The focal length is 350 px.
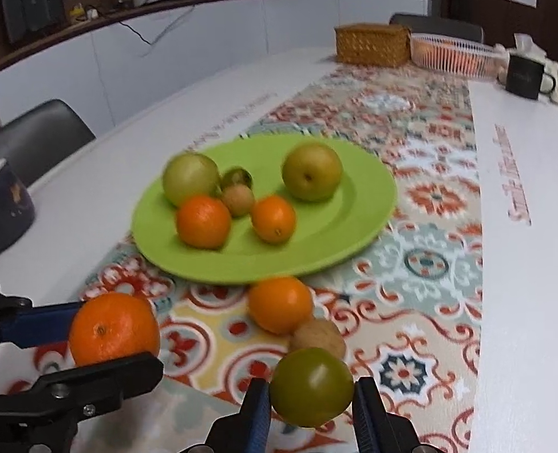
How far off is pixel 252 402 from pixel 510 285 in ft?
0.67

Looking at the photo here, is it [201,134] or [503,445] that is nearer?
[503,445]

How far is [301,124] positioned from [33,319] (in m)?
0.40

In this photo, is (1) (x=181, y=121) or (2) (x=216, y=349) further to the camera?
(1) (x=181, y=121)

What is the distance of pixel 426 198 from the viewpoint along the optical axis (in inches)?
11.58

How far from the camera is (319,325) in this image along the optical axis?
0.556ft

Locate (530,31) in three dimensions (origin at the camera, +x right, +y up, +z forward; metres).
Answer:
(1.461, 1.317, 1.524)

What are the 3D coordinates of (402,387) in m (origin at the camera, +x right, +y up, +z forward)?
(0.064, -0.082, 0.160)

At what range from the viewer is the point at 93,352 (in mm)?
121

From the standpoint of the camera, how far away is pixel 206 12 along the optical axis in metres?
1.36

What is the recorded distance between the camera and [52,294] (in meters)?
0.25

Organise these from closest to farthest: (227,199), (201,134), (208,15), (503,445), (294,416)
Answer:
(294,416)
(503,445)
(227,199)
(201,134)
(208,15)

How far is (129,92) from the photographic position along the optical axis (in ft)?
3.74

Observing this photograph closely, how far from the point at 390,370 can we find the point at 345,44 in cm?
80.1

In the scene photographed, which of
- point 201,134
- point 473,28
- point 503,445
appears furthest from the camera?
point 473,28

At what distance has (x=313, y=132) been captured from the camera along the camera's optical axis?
432 millimetres

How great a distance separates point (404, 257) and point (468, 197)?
0.381 feet

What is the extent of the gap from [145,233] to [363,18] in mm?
1849

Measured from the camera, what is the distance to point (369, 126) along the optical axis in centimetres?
43.8

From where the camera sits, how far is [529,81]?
587mm

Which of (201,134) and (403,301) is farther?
(201,134)

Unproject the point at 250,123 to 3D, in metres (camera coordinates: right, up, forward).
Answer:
(-0.041, 0.146, 0.482)

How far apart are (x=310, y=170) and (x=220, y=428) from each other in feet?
0.70
